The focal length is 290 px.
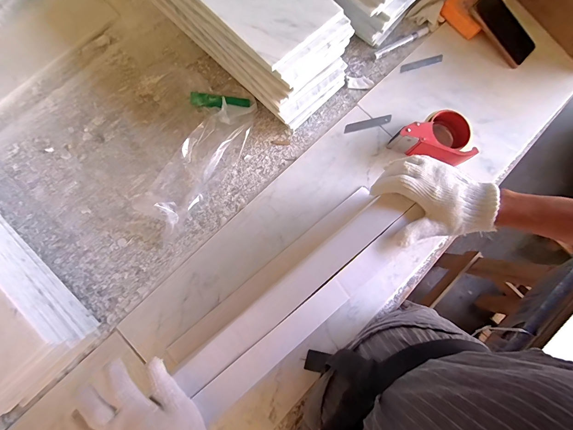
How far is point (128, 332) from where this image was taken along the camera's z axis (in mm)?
497

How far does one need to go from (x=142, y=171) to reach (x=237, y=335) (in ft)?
1.242

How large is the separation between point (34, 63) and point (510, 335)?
1.217 meters

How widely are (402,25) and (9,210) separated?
2.888 feet

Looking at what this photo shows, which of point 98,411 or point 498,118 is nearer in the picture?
point 98,411

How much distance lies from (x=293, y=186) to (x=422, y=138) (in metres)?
0.247

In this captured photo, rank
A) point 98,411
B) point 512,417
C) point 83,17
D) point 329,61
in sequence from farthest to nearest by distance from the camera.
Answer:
point 83,17 → point 329,61 → point 98,411 → point 512,417

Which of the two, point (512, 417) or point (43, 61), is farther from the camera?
point (43, 61)

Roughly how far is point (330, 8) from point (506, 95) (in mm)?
420

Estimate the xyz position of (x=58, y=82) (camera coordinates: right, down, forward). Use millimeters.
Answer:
(-469, -272, 601)

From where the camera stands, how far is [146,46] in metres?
0.621

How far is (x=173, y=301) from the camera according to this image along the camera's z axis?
0.504m

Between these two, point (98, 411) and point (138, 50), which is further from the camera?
point (138, 50)

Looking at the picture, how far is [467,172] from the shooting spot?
0.588 meters

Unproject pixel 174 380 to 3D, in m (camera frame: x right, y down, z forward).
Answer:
(-0.128, 0.189, 0.334)

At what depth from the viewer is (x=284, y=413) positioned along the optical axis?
480mm

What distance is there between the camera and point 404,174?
373mm

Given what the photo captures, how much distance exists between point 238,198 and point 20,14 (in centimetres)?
61.7

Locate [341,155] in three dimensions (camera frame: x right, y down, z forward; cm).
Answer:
(10.9, -11.7, 57.3)

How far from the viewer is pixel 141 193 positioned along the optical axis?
0.550 m

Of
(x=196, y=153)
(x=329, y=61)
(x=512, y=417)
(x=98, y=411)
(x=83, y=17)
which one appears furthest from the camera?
(x=83, y=17)

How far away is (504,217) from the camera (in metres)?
0.345

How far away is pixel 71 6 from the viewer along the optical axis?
631mm
